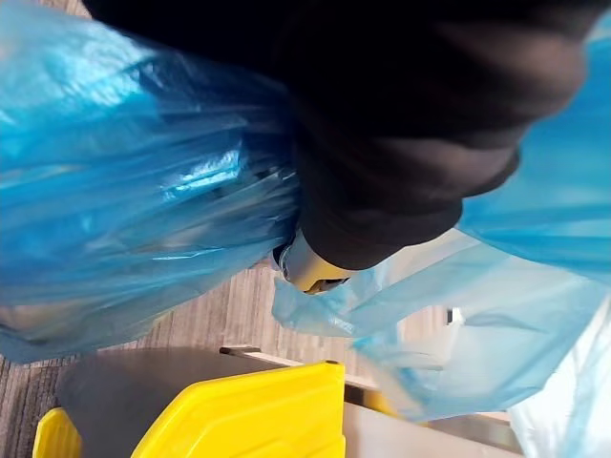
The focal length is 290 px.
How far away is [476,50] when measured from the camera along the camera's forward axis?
49 millimetres

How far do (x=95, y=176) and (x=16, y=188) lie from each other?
0.017m

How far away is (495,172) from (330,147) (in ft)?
0.138

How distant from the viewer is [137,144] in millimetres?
82

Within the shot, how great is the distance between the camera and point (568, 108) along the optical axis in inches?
5.18

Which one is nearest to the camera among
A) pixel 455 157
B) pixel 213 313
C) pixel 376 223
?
pixel 455 157

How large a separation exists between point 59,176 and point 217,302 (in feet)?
2.403

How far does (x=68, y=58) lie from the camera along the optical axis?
0.067 metres

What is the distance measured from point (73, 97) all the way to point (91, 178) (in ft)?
0.067

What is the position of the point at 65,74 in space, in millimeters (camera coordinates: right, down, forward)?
(-58, -39, 68)

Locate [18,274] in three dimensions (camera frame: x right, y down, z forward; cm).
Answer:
(-8.2, 1.0, 8.0)

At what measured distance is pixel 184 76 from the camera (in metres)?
0.079

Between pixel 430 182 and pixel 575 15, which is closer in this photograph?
pixel 575 15

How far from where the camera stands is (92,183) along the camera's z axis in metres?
0.080

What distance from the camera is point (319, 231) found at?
10.4 centimetres

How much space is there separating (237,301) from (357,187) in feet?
2.541

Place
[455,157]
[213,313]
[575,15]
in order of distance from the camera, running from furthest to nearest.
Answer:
1. [213,313]
2. [455,157]
3. [575,15]

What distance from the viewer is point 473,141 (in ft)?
0.207

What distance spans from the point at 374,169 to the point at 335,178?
0.045ft

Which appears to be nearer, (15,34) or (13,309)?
(15,34)

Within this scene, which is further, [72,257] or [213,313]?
[213,313]

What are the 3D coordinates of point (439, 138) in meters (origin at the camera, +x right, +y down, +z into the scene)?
(0.028, -0.022, 0.063)

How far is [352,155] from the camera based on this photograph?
73mm
